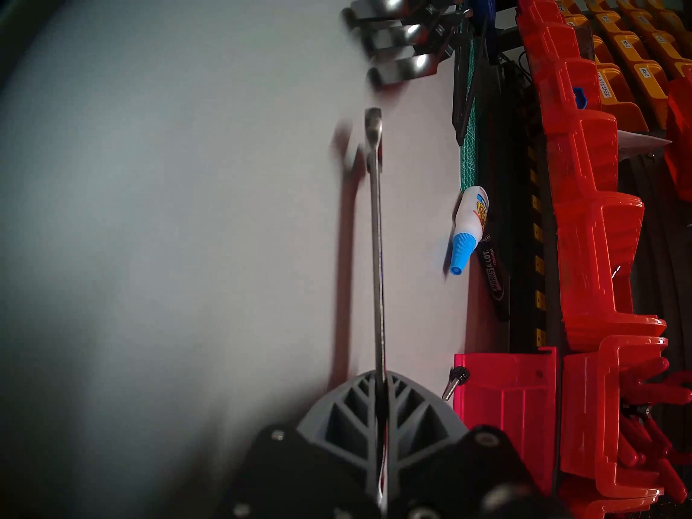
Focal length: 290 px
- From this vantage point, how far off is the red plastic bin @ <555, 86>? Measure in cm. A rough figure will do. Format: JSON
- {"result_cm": 27}
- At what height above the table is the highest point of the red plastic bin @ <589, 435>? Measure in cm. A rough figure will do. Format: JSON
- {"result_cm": 14}
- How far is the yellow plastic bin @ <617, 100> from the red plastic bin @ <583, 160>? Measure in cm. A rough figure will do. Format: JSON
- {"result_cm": 34}
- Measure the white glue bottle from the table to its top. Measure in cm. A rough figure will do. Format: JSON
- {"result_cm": 2}
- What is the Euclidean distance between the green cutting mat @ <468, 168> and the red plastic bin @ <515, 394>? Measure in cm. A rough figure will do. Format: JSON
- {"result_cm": 23}
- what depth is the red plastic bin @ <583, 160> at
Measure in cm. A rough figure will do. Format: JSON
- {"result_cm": 23}
